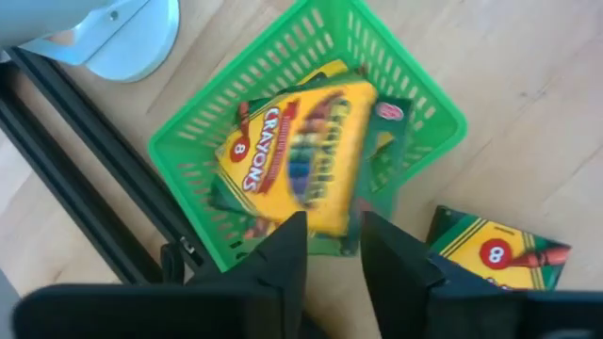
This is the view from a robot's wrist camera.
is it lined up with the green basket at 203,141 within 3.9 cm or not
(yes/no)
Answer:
no
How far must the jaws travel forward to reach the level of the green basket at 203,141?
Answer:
It's 11.8 cm.
